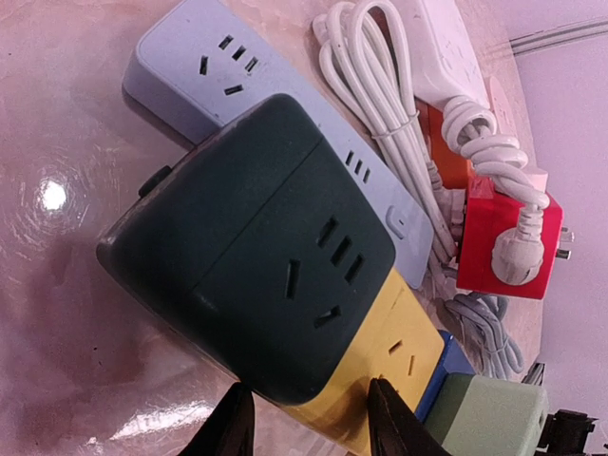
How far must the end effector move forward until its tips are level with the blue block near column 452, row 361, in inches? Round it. Around 1in.
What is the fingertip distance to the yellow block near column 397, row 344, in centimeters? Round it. Around 3cm.
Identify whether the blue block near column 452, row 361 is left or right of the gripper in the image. Right.
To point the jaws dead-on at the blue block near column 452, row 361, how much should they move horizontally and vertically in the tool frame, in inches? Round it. Right: 3in and down: 1in.
